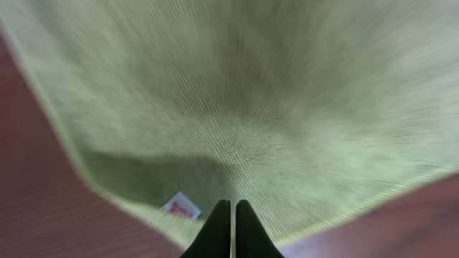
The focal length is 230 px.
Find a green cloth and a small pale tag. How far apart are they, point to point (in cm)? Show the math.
Green cloth: at (276, 103), depth ≈ 13.7 cm
Small pale tag: at (179, 206), depth ≈ 15.4 cm
Offset across the image ≈ 9.0 cm
Depth offset = 15.4 − 13.7 = 1.7 cm
Total distance = √(offset across the image² + depth offset²) = √(9.0² + 1.7²) = 9.2 cm
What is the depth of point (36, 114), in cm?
15.0
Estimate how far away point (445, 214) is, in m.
0.141
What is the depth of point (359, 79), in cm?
13.0
